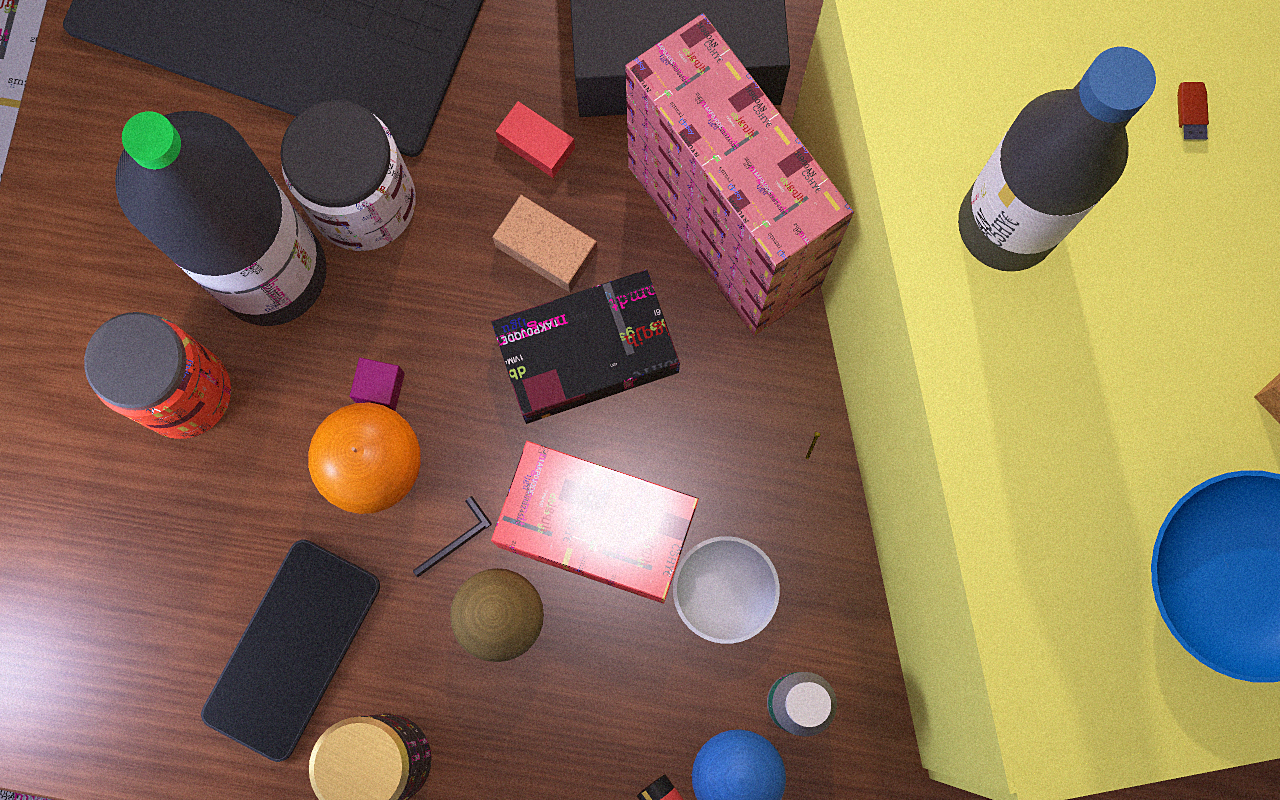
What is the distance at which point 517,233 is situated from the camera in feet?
4.016

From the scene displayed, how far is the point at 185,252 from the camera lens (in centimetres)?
103.2

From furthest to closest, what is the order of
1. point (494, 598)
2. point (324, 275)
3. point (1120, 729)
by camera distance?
point (324, 275), point (494, 598), point (1120, 729)

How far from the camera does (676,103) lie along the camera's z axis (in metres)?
1.049

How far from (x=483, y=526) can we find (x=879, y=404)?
1.039 feet

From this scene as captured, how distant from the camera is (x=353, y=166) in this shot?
1.137 m

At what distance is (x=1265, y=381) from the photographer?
94.0cm

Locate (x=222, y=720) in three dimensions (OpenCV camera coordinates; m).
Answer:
(-0.304, 0.233, 1.184)

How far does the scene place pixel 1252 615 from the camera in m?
0.913

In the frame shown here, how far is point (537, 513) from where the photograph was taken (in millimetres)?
1155

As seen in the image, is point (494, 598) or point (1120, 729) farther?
point (494, 598)

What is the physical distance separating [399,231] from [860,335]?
1.212ft

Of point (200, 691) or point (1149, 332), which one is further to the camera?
point (200, 691)

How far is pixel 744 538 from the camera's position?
1.214 meters

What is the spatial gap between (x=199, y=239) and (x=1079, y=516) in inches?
21.94

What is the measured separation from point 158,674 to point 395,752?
0.235m

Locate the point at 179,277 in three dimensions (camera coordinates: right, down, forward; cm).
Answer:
(-35.4, -9.4, 125.0)
